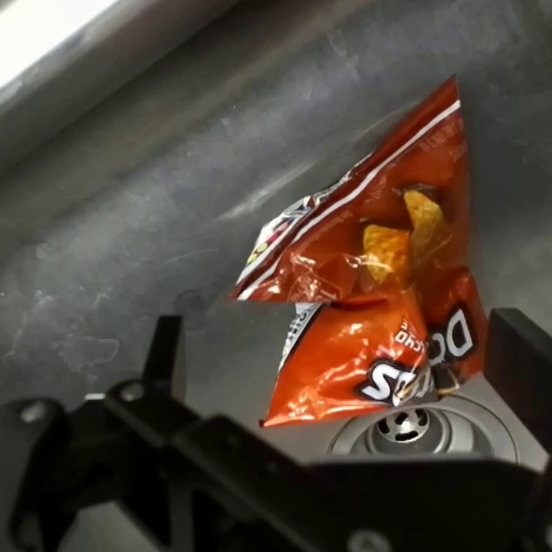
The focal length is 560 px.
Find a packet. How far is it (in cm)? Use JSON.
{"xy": [359, 254], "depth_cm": 21.4}
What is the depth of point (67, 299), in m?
0.303
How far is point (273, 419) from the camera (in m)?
0.247
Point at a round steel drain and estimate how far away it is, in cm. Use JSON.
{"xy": [448, 426], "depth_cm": 34.8}
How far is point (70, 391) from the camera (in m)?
0.323
